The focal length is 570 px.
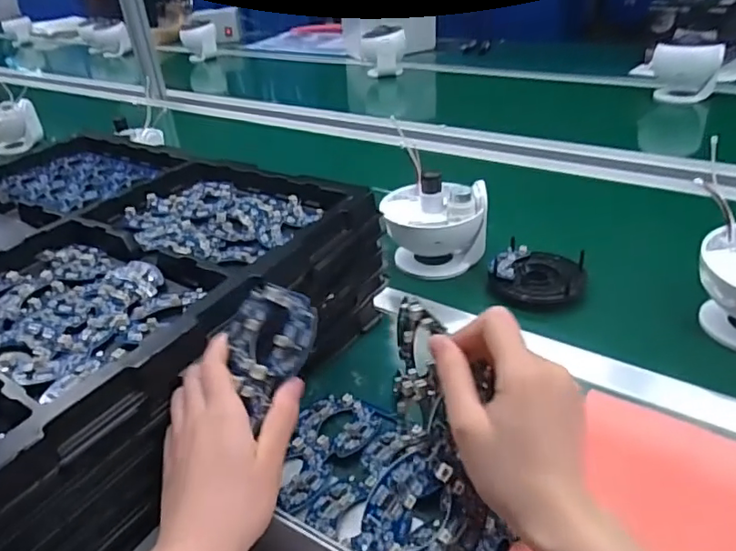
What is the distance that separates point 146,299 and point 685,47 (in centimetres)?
112.1

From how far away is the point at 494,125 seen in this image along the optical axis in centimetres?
169.5

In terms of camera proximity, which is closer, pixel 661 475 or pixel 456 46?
pixel 661 475

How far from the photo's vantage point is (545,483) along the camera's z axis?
0.948 feet

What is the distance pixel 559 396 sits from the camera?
0.985 feet

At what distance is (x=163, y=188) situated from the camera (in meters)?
0.634

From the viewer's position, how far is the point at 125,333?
424 millimetres

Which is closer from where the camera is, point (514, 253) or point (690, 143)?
point (514, 253)

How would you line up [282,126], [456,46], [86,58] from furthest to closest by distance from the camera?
[86,58]
[456,46]
[282,126]

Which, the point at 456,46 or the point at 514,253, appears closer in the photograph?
the point at 514,253

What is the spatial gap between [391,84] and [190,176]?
96.2 centimetres

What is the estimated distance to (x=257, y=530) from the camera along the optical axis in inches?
12.69

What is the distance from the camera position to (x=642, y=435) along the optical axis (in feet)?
1.473

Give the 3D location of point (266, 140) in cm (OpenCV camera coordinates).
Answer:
(-25.5, -33.7, 142.3)

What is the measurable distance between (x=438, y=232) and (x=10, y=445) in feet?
1.466

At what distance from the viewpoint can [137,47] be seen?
55.19 inches

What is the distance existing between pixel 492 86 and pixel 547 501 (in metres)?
1.538

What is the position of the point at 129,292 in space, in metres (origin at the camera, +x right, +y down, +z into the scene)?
(-0.199, 0.014, 0.470)

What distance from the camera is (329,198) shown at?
571 mm

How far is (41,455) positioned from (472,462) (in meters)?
0.245

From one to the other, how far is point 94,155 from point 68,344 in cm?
43.3

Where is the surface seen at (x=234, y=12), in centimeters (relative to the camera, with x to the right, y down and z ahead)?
(-48.3, -94.9, 206.0)

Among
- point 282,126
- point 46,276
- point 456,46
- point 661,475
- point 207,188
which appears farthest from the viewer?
point 456,46
